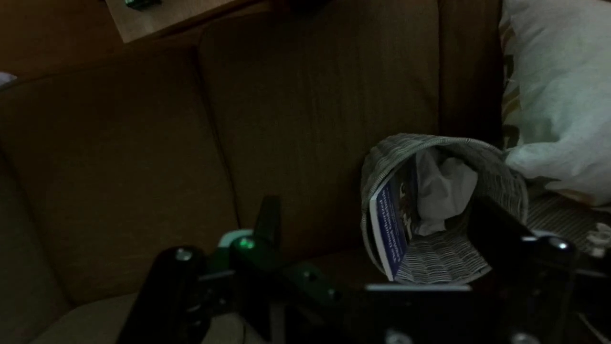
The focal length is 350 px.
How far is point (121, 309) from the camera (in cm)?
90.0
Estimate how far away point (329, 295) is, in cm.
8.4
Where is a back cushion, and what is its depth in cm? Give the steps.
Location: (321, 79)
Endpoints: (222, 146), (437, 106)
Size in pixels = sqrt((437 - 222)^2 + (146 - 106)^2) = 219 px
Physical size: about 51.2 cm
Distance = focal length * physical size / size in pixels = 350 * 51.2 / 219 = 81.8 cm
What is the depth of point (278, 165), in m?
0.849
